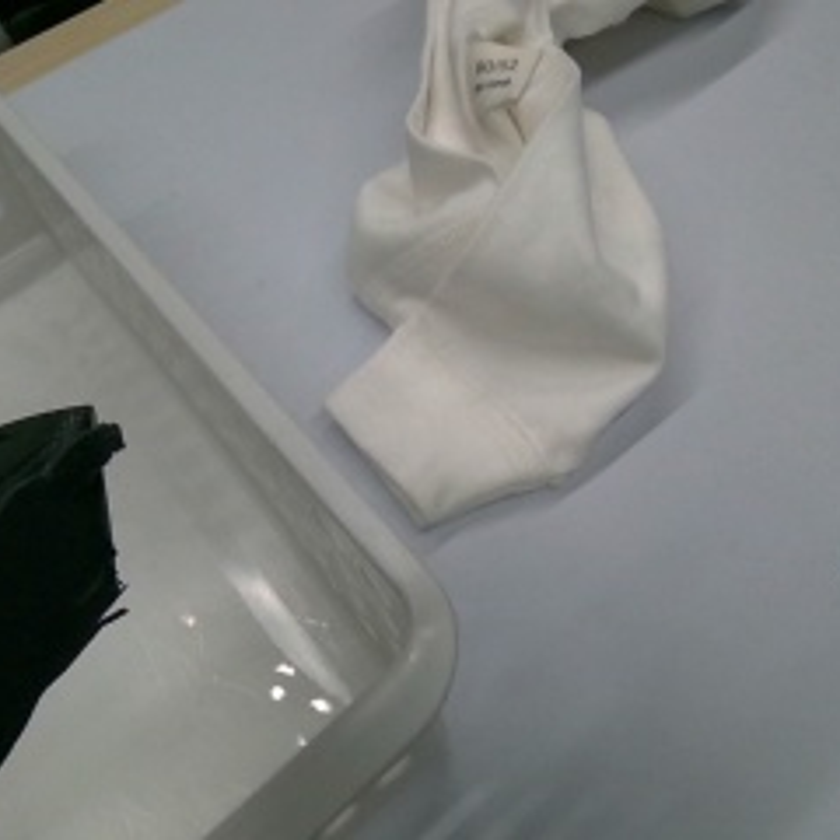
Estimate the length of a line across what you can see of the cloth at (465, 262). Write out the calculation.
Real span ≈ 9.7 cm
Edge pixels: (351, 262), (663, 262)
Span in the image = 663 - 351 = 312 px
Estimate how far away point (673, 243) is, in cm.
25.8
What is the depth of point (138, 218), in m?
0.316
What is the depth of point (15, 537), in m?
0.071
